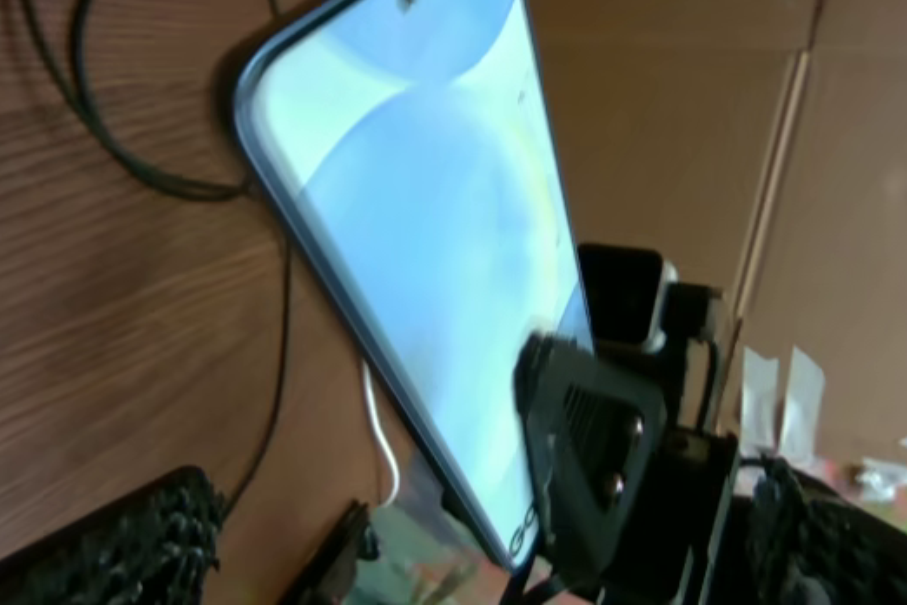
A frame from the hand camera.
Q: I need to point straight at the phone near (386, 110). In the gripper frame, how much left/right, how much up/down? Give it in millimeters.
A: Left: 15 mm, up: 59 mm.
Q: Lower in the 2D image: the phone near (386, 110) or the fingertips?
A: The fingertips.
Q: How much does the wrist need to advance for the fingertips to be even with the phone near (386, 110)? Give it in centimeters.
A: 2.2 cm.
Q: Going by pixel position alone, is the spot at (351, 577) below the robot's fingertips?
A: Yes.
